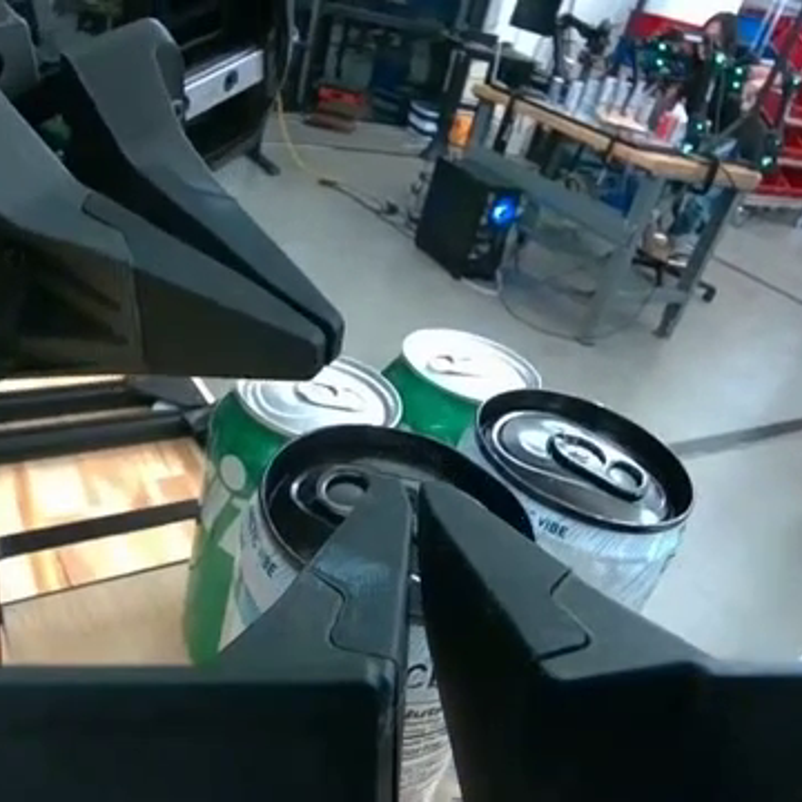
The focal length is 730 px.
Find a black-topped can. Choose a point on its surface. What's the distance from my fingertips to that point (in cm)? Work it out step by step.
Where the fingertips would meet: pixel (429, 518), depth ~ 10.9 cm
Black-topped can: pixel (602, 486), depth ~ 16.4 cm
Forward = object depth - fingertip depth = 16.4 - 10.9 = 5.5 cm
Right of the fingertips ~ 4.5 cm
Down from the fingertips ~ 0.2 cm
Total distance = sqrt(forward**2 + right**2 + down**2) = sqrt(5.5**2 + 4.5**2 + 0.2**2) = 7.1 cm
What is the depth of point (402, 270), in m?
3.401
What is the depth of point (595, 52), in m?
3.346
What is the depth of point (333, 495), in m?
0.136
